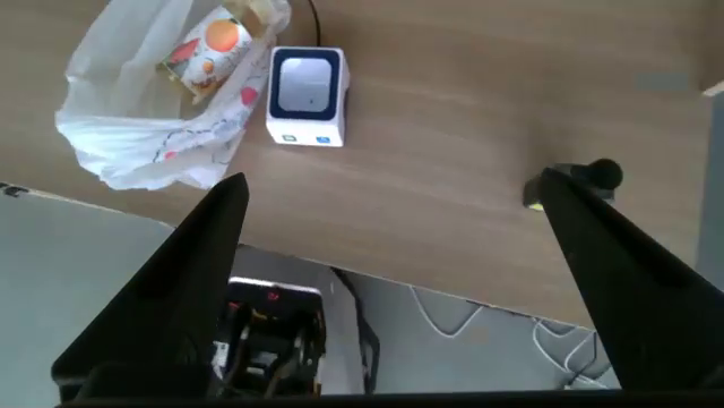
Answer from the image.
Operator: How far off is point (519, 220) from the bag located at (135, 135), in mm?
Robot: Looks like 467 millimetres.
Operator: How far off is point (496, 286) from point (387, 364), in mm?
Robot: Looks like 819 millimetres.
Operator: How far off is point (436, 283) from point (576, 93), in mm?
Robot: Looks like 318 millimetres.
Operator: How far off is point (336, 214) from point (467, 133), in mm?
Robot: Looks like 207 millimetres.
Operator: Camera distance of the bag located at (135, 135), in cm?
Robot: Estimated at 40.4 centimetres.
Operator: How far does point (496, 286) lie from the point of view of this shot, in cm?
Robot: That's 46.4 centimetres.
